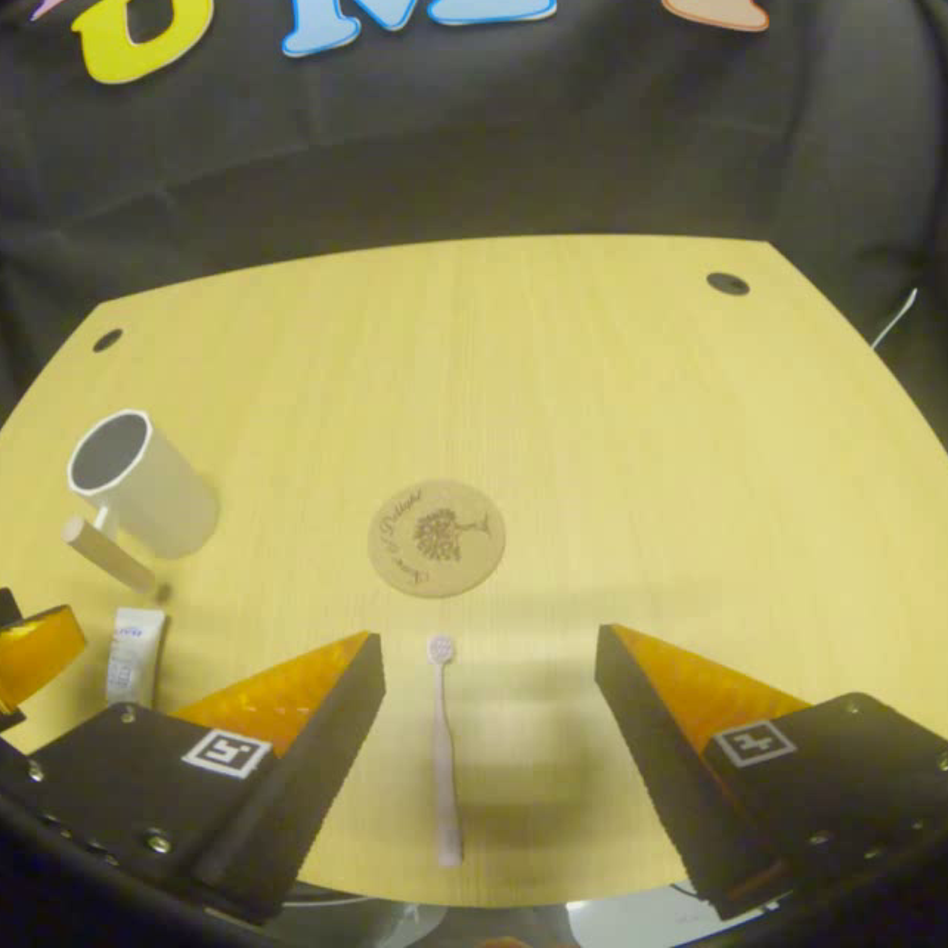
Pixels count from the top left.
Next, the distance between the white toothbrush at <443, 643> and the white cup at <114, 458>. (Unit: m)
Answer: 0.288 metres
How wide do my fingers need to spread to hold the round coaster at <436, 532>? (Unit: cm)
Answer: 9.2 centimetres
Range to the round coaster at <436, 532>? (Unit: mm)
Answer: 315 millimetres
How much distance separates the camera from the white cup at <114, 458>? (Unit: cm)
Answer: 28.3 centimetres
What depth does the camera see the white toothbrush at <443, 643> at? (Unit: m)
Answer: 0.259 metres
